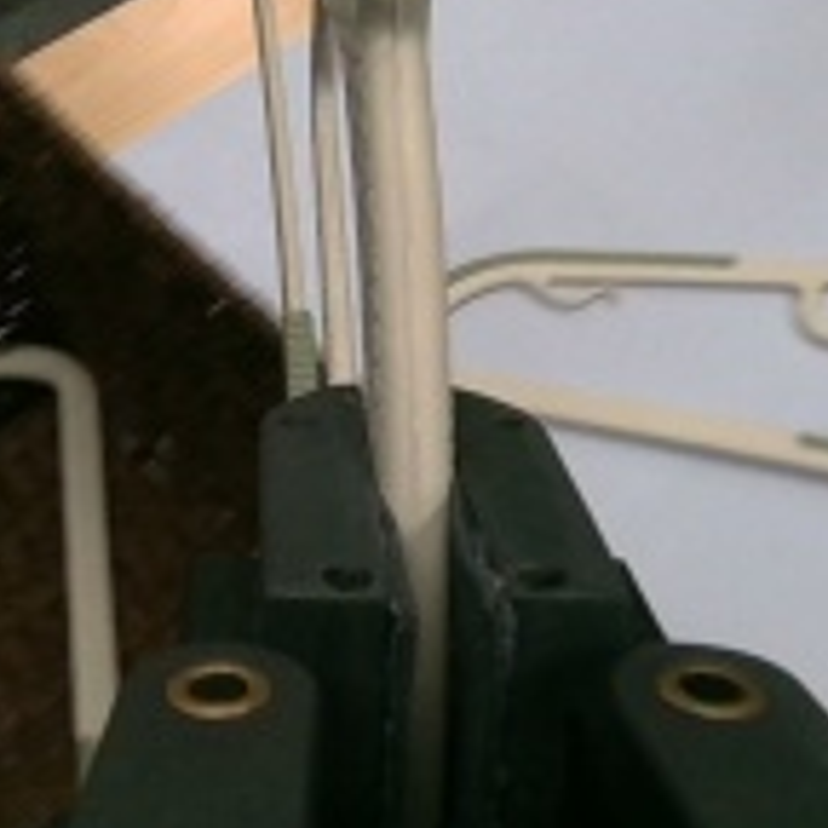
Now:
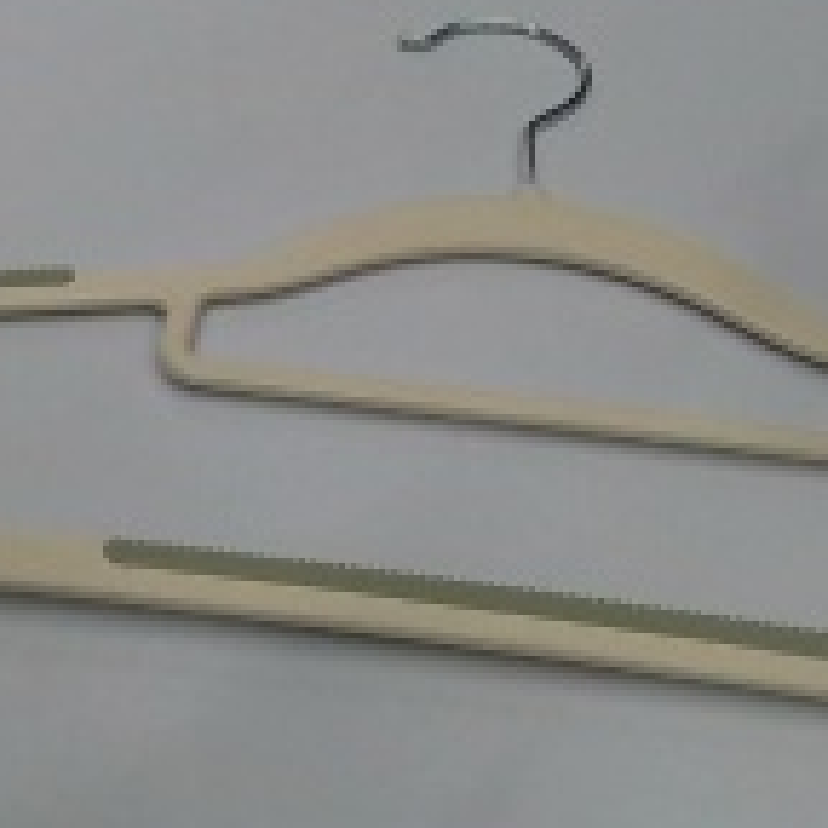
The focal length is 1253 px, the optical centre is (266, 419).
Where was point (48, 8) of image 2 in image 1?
[637, 43]
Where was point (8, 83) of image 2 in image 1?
[635, 103]
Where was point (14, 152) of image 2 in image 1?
[660, 156]
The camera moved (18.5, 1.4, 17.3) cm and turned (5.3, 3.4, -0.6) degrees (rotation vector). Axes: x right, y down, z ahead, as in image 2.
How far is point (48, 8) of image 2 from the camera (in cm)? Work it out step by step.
In image 1: (637, 43)
Lens distortion: small
With the camera's turn undone = (637, 43) rotated by (-5.3, -3.4, 0.6) degrees = (553, 174)
Shift in x = 553 - 48 = 505 px
Pixels from centre = 553 - 266 = 287 px
Depth = (focal length * move right - pixels from centre * move ahead) / shift = (1253 * 18.5 - 287 * 17.3) / 505 = (23180.5 - 4965.1) / 505 = 18215.4 / 505 = 36.1 cm
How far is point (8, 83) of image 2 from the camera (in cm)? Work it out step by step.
In image 1: (635, 103)
Lens distortion: small
With the camera's turn undone = (635, 103) rotated by (-5.3, -3.4, 0.6) degrees = (552, 231)
Shift in x = 552 - 8 = 544 px
Pixels from centre = 552 - 266 = 286 px
Depth = (focal length * move right - pixels from centre * move ahead) / shift = (1253 * 18.5 - 286 * 17.3) / 544 = (23180.5 - 4947.8) / 544 = 18232.7 / 544 = 33.5 cm
